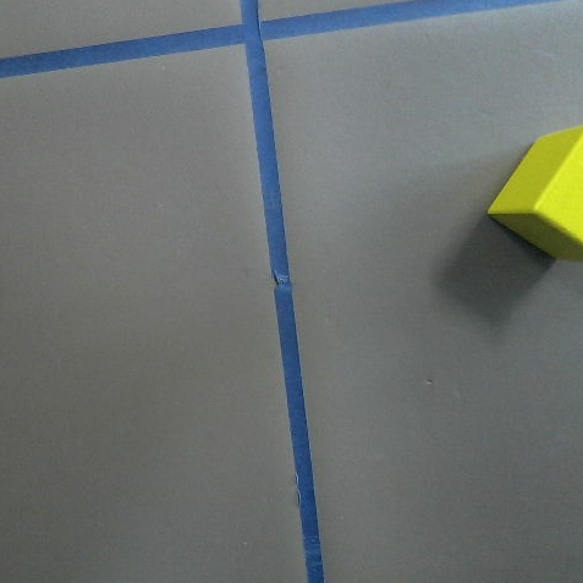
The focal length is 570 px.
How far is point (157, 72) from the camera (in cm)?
30.5
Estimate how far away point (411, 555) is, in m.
0.34
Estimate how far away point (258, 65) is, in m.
0.30
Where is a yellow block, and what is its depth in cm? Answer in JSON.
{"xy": [553, 196], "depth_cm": 26.7}
